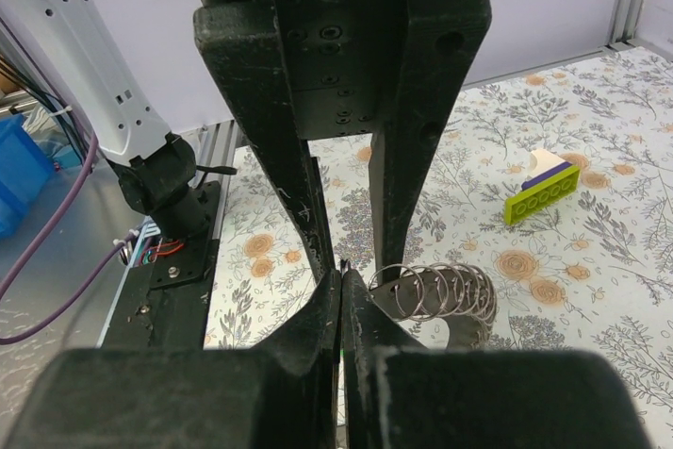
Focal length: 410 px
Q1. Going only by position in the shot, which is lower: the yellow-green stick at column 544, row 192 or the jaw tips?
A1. the jaw tips

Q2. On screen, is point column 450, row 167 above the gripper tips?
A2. yes

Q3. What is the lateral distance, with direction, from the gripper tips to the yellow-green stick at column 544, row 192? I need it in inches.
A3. 8.7 right

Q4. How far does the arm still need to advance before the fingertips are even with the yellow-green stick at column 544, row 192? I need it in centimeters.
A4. 23.4

